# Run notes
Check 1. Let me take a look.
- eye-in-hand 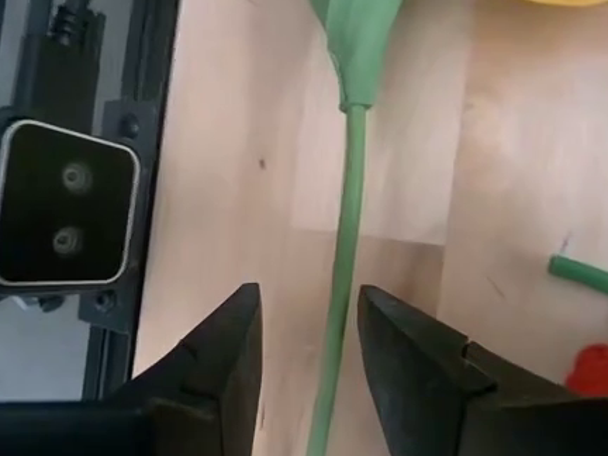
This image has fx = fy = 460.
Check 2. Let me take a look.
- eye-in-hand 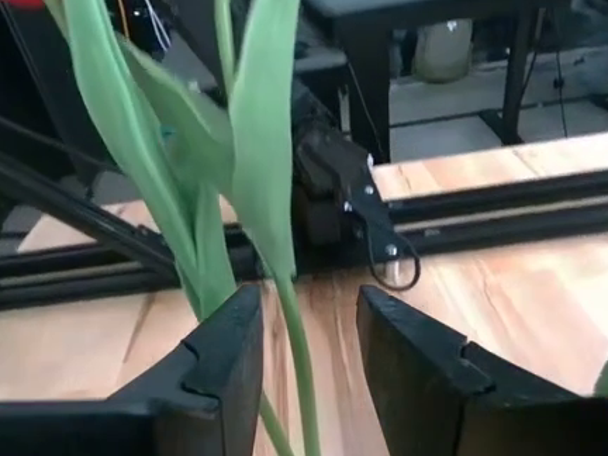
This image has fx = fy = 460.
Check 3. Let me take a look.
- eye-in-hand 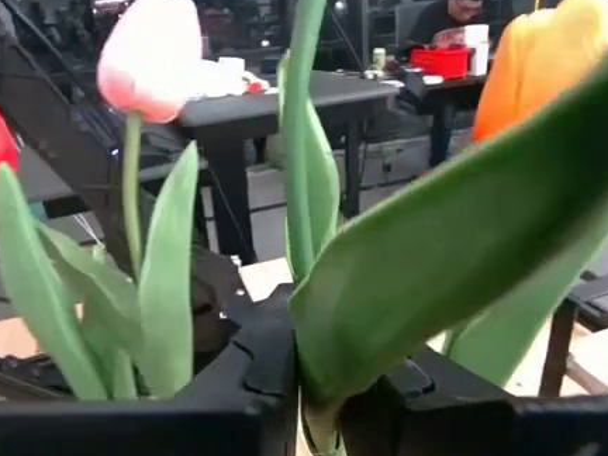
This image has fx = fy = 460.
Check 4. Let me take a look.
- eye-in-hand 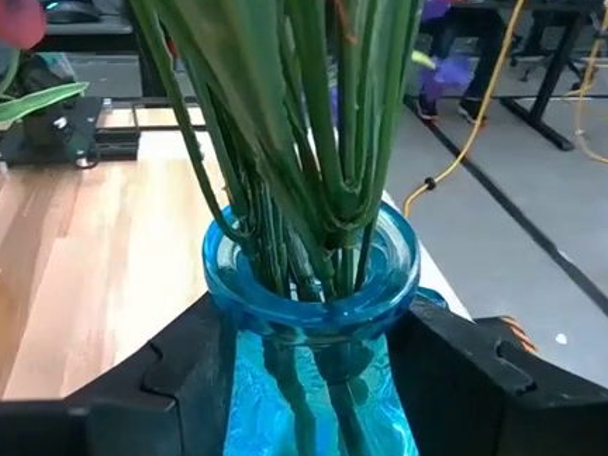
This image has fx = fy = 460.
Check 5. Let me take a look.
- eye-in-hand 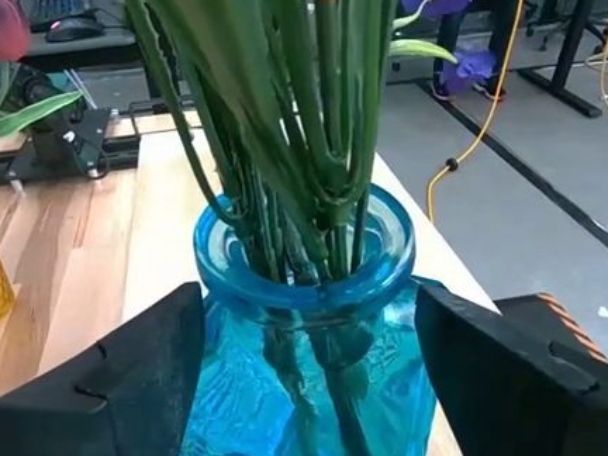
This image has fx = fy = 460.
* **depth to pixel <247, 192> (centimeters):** 9.1
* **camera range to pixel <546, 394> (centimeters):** 6.6
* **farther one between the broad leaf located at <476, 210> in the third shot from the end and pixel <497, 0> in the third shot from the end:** pixel <497, 0> in the third shot from the end
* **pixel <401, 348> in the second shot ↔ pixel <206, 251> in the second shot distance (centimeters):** 6.4
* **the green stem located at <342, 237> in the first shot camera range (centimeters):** 12.0
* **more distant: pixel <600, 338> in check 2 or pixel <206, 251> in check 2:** pixel <600, 338> in check 2
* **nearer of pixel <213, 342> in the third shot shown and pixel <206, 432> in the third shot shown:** pixel <206, 432> in the third shot shown
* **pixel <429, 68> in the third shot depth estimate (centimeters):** 217.4
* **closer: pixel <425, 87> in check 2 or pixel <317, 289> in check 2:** pixel <317, 289> in check 2
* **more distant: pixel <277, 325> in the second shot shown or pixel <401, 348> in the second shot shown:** pixel <277, 325> in the second shot shown
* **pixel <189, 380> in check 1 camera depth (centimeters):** 6.2
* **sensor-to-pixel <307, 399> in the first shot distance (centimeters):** 12.8
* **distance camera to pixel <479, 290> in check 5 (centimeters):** 26.2
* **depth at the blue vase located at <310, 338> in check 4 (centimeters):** 9.0
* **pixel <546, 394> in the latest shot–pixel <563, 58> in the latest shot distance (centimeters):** 332.2
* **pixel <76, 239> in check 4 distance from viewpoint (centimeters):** 50.5
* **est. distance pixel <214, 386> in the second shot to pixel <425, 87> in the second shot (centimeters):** 331.6
